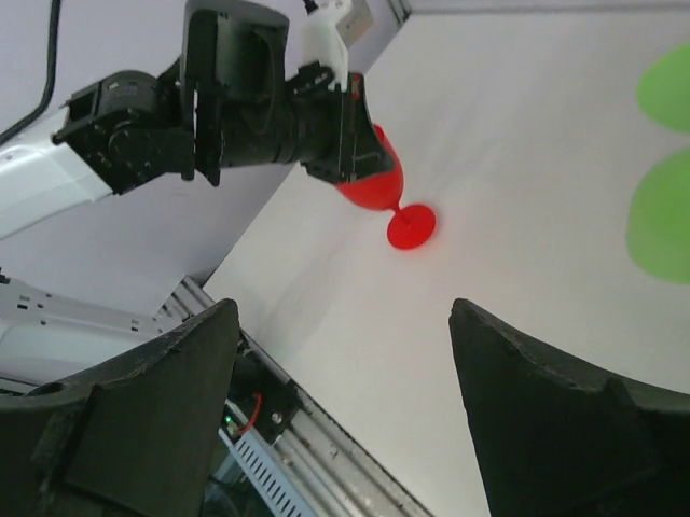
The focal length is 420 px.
**Question:** I need to know which is nearer the camera, the point at column 22, row 417 or the point at column 479, row 228.
**Answer:** point at column 22, row 417

**Question:** what's the real distance the point at column 225, row 464 to the point at column 199, row 402
Use inches.
**Answer:** 21.4

**Question:** Which is the far one, the point at column 225, row 464 or the point at column 199, row 402?
**Answer:** point at column 225, row 464

**Question:** Estimate how far the point at column 225, row 88 lies from the point at column 22, row 417 in the physical scene. Use inches.
**Answer:** 11.0

**Question:** Range to the point at column 87, row 471? Use inches.
**Answer:** 2.5

**Question:** So how far is the point at column 479, row 228 from the point at column 87, row 471? Use inches.
**Answer:** 21.3

